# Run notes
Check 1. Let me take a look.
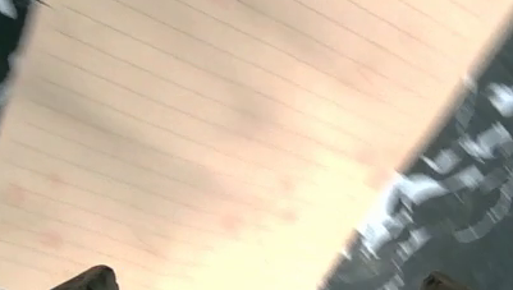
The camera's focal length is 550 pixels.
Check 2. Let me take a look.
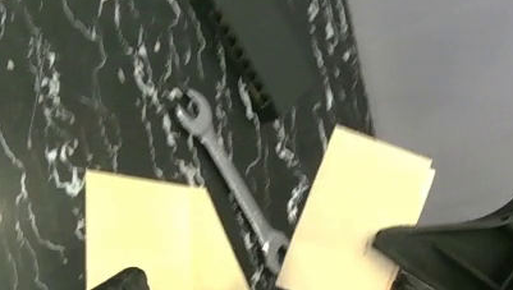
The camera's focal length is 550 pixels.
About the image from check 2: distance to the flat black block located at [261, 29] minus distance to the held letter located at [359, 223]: 12.3 inches
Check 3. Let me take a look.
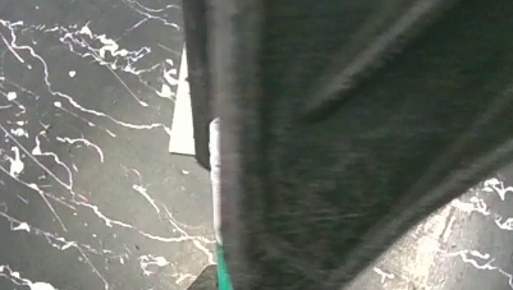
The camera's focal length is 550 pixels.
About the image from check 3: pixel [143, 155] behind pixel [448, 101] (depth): 13.9 inches
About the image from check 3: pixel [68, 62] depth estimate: 17.5 inches
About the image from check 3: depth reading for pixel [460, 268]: 15.8 inches
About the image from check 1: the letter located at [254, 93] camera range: 7.7 inches
